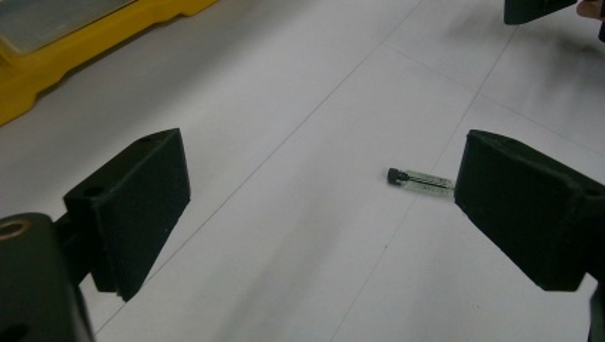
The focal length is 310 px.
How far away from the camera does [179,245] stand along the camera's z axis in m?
0.171

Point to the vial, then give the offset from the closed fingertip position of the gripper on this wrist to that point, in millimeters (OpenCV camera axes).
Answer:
[420,183], offset (72, 12, 93)

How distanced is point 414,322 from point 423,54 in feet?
0.730

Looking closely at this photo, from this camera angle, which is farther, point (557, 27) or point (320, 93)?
point (557, 27)

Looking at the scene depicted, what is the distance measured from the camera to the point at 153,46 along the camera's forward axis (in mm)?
251

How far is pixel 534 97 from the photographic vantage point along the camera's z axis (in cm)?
26.0

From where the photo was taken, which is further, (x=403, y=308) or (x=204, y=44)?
(x=204, y=44)

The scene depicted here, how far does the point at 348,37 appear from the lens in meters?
0.279

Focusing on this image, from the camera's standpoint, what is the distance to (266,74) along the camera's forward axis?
246 mm

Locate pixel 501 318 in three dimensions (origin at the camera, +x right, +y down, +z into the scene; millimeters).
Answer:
(108, 80, 166)

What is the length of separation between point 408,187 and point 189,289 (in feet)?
0.476

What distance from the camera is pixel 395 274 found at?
0.174m

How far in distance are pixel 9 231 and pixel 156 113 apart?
172 mm

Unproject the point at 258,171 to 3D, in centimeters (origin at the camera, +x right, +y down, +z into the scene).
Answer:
(-2.8, 0.0, 20.0)

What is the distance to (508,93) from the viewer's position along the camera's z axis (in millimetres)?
261

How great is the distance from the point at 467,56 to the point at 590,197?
0.265m

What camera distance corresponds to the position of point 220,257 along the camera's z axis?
0.170 meters

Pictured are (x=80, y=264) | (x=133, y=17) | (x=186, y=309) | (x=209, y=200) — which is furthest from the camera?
(x=133, y=17)
